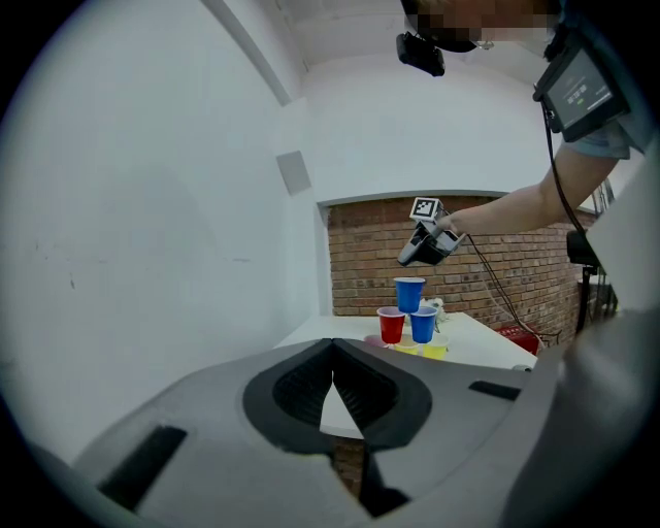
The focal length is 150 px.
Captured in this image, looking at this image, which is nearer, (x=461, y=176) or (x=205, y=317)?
(x=205, y=317)

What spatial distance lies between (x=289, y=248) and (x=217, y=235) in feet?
1.478

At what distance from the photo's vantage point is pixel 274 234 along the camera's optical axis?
2.371 ft

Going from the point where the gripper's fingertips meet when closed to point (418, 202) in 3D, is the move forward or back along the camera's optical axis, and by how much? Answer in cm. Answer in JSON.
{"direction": "forward", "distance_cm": 26.7}

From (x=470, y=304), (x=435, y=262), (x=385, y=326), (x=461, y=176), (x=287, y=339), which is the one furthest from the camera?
(x=470, y=304)

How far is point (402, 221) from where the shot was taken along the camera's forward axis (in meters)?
0.917

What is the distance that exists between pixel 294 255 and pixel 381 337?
64.0 centimetres

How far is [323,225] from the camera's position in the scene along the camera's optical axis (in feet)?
3.287

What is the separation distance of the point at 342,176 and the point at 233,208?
63.9 centimetres

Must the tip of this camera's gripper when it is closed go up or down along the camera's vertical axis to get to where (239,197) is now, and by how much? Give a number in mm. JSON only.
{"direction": "up", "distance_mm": 301}

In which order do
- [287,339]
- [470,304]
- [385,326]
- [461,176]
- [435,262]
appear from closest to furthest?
[385,326], [435,262], [287,339], [461,176], [470,304]

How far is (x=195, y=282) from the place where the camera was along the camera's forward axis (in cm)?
33.6

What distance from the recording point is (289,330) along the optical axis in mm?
757

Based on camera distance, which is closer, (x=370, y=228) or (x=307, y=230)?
(x=307, y=230)

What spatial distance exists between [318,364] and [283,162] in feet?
3.073

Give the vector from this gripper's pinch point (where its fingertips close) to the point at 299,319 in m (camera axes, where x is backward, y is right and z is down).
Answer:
(-0.741, -0.183, 0.266)

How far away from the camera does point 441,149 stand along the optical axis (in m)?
0.689

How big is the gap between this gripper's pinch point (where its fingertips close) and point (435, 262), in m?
0.404

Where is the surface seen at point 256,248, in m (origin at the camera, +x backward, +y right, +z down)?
(-0.591, -0.299, -0.063)

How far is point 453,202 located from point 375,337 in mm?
1009

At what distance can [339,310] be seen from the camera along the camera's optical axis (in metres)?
1.001

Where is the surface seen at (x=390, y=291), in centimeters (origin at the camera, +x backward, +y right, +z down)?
(-92.5, 37.5, 17.4)

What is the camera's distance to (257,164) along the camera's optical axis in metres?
0.596

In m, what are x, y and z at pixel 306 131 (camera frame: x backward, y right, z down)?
(-0.783, -0.144, -0.817)

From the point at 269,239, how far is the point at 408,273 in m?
0.815

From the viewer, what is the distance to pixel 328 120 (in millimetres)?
851
